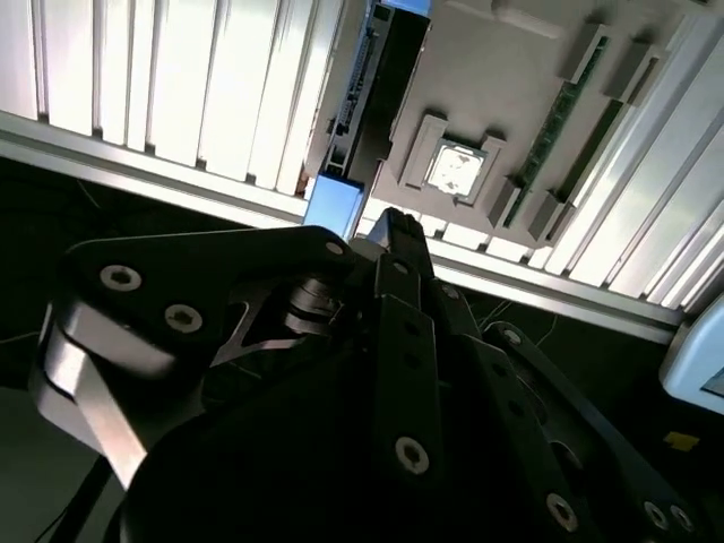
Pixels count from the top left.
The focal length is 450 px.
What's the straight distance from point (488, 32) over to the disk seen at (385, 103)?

Around 16.7 cm

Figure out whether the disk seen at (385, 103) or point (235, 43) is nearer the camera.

The disk seen at (385, 103)

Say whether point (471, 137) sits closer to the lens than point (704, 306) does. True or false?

True

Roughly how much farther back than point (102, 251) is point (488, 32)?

Around 21.7 cm

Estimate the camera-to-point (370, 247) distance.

Around 14.1 cm

